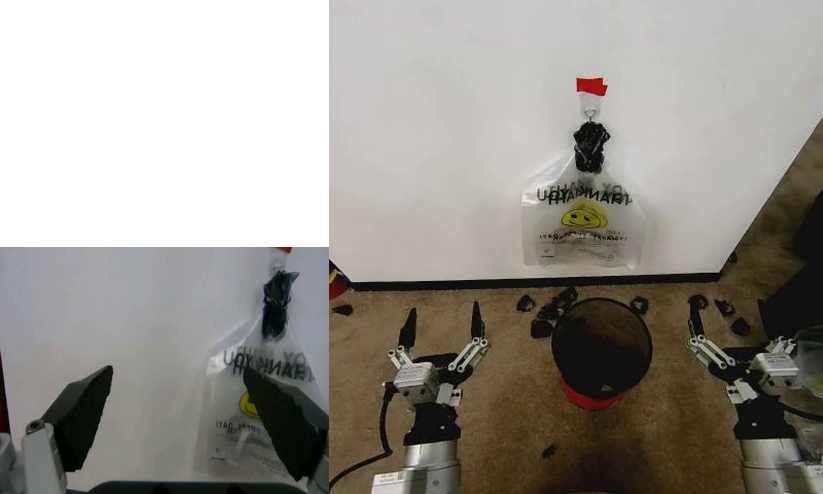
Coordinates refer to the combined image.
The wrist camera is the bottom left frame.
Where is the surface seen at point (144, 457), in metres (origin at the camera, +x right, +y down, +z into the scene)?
(-0.065, 0.211, 0.544)

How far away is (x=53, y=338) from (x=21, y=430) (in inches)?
10.72

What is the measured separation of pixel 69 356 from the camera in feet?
1.635

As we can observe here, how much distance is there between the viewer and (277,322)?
42.5 centimetres

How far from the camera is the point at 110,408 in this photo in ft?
1.704

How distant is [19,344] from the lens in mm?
500

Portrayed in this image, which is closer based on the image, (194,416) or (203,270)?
(203,270)

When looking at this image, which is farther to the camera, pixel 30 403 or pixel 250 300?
pixel 30 403

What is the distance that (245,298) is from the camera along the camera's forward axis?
17.57 inches

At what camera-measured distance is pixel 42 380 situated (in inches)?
20.30

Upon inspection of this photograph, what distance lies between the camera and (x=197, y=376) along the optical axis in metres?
0.489

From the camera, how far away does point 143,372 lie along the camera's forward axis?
0.495 m

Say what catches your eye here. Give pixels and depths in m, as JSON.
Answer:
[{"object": "bag", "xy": [226, 406], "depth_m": 0.450}]

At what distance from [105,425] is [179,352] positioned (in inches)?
11.32

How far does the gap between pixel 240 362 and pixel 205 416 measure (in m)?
0.140

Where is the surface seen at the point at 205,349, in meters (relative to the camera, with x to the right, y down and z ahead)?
(0.118, -0.045, 0.475)

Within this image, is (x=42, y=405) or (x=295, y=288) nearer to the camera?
(x=295, y=288)

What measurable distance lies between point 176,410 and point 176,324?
19.3 centimetres
